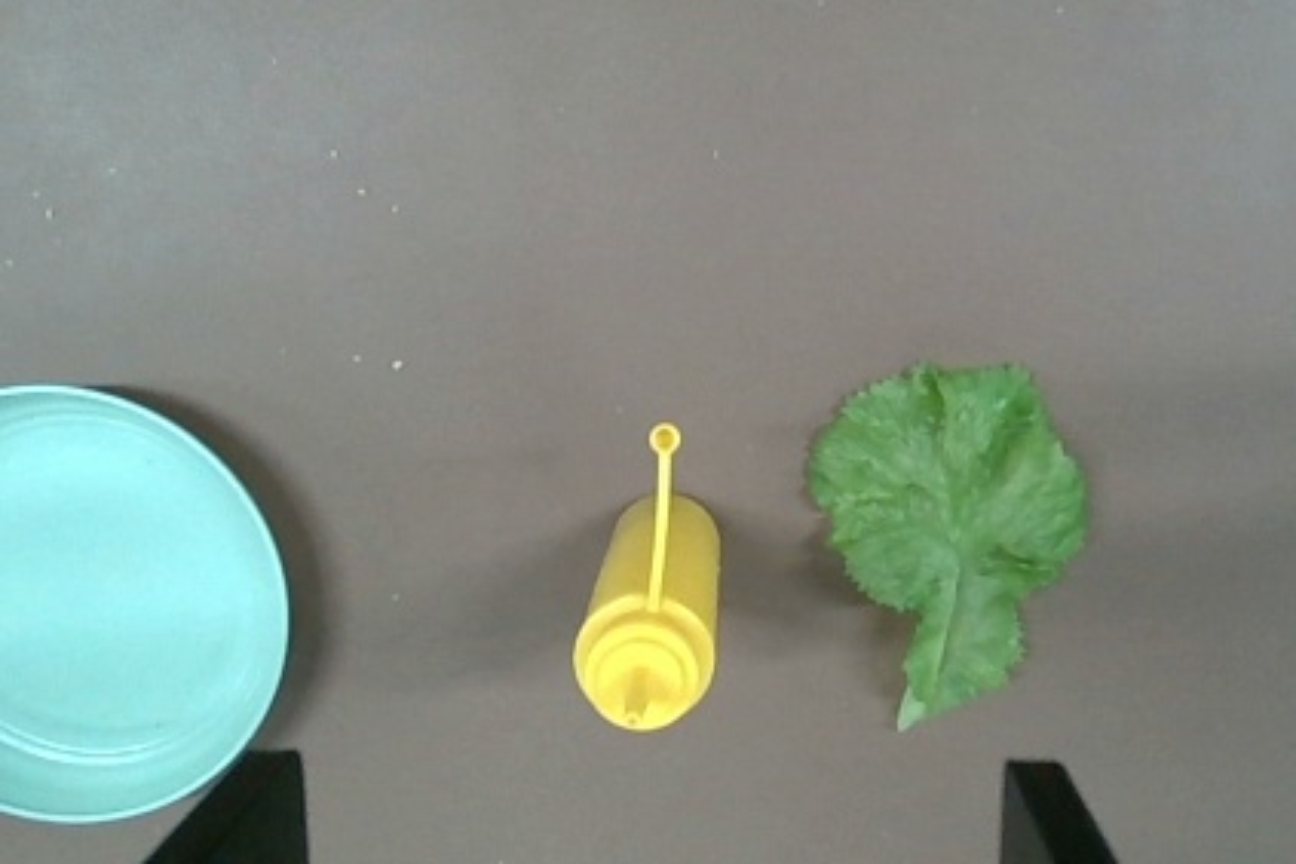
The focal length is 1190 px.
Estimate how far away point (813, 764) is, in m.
0.55
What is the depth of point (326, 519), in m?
0.54
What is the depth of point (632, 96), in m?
0.51
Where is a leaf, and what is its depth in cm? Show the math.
Position in the image: (942, 476)
Opposite edges: (904, 374), (1015, 666)
Size in pixels = √((1015 - 904)² + (666 - 374)²) = 312 px
Physical size ≈ 14.4 cm
Depth = focal length × physical size / size in pixels = 1190 × 14.4 / 312 = 54.9 cm
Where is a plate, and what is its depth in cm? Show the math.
Position in the image: (56, 583)
Opposite edges: (58, 387), (58, 819)
Size in pixels = 819 - 387 = 432 px
Physical size ≈ 19.6 cm
Depth = focal length × physical size / size in pixels = 1190 × 19.6 / 432 = 54.0 cm
